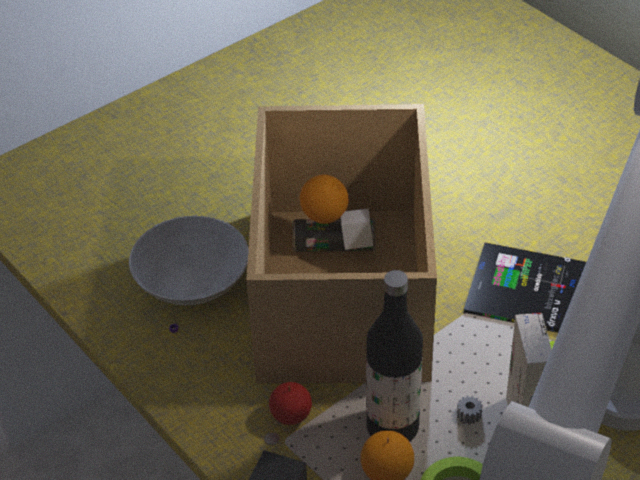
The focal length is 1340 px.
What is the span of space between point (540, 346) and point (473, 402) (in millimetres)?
179

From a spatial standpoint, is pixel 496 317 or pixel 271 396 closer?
pixel 271 396

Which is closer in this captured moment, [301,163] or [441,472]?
[441,472]

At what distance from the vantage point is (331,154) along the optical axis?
84.74 inches

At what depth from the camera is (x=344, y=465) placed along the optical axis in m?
1.870

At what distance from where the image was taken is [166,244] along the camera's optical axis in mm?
2167

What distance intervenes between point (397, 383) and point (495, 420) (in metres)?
0.204

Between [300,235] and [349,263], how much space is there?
0.301ft

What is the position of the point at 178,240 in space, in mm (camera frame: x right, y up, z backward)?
(-230, -1, -2174)

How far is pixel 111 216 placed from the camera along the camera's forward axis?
2.252 meters

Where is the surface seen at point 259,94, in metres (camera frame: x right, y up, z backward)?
(-0.112, 0.270, -2.481)

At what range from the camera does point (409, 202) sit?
7.297 feet

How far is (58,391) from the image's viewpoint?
2829 millimetres

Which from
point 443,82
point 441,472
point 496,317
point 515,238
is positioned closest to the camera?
point 441,472

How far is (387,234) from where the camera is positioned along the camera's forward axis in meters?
2.197

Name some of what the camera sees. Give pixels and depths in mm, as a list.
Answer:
- gear (469, 410): 1907 mm
- bottle (394, 364): 1768 mm

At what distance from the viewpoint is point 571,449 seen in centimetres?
134.0

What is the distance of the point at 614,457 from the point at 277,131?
72.1cm
